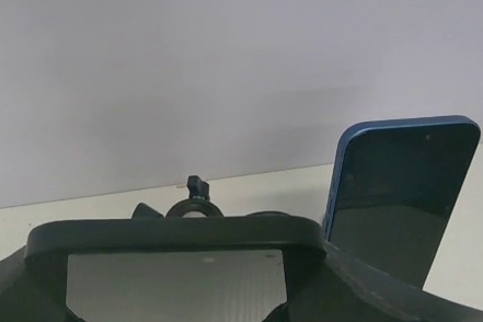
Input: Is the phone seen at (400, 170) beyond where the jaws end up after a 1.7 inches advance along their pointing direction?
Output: yes
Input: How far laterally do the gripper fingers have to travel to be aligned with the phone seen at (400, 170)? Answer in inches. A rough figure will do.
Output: right by 4 inches
